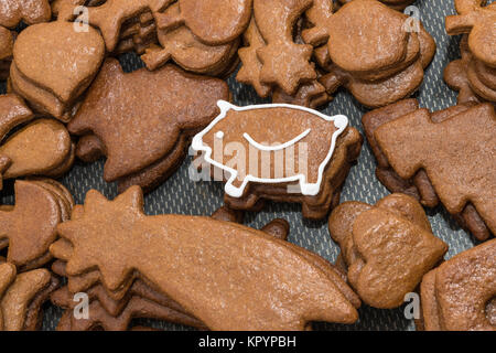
Tell me the distance from the viewpoint to the cookie stack at x=143, y=120. (Unit: centimeters) Roughly is fine. Answer: 36
In the actual world, the cookie stack at x=143, y=120 is how far from the heart-shaped cookie at x=58, y=57 (centimeters)? Roughly is fine. Answer: 4
Is the pig-shaped cookie at x=280, y=157 more than 21 cm from where the picture was taken? Yes or no? Answer: Yes
How far apart, point to point, are the gingerbread cookie at x=213, y=266 and the pig-shaped cookie at x=280, y=157 (centimeters)? Roughly is fine. Answer: 5
Estimate the distance between the camera and the gingerbread cookie at x=213, y=266. (Unit: centimeters) Roughly is fine. Answer: 33
Judge whether the heart-shaped cookie at x=58, y=57 lies more than 20 cm away from the camera. Yes or no? Answer: Yes
Quick one: depth of point x=305, y=19 (centimeters)? Roughly is fine. Answer: 36
What distance is there between point x=255, y=238 and point x=305, y=19 (centimeters)? Roughly is fine. Answer: 9
